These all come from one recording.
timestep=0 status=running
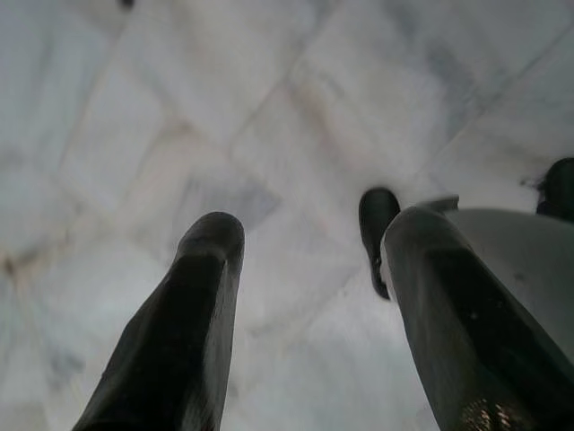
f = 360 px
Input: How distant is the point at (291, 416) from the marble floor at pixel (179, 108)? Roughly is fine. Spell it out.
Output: Five hundred eighty-eight millimetres
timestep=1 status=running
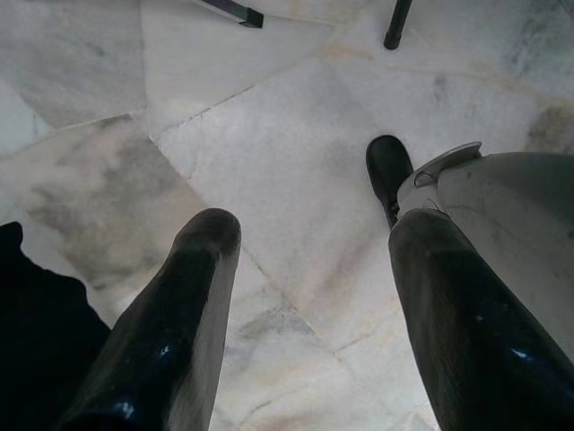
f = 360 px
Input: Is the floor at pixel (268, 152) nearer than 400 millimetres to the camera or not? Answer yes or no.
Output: No
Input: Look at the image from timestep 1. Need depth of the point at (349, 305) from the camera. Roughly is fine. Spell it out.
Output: Six hundred thirty-eight millimetres
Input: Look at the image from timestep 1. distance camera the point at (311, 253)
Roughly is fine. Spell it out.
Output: Six hundred twenty-eight millimetres
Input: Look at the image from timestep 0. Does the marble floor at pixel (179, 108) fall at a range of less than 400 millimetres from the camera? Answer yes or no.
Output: No
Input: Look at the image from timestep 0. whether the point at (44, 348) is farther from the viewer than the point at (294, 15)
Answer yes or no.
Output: Yes
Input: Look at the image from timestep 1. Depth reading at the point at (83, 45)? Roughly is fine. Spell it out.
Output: Six hundred three millimetres
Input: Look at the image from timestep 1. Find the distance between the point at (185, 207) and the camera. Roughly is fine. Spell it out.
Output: Six hundred thirty-six millimetres
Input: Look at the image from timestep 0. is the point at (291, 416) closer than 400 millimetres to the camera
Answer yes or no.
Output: No
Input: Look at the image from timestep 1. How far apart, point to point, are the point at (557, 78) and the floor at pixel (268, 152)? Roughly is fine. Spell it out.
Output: Four hundred fifty-one millimetres
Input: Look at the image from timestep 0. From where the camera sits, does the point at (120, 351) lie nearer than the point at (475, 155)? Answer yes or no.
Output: Yes
